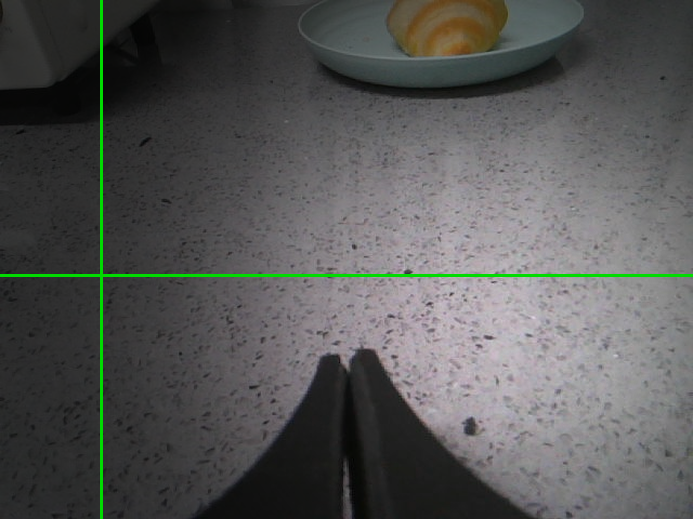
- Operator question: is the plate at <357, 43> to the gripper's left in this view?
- No.
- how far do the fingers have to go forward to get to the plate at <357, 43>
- About 36cm.
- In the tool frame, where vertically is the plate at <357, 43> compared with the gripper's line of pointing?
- Move 7cm up.
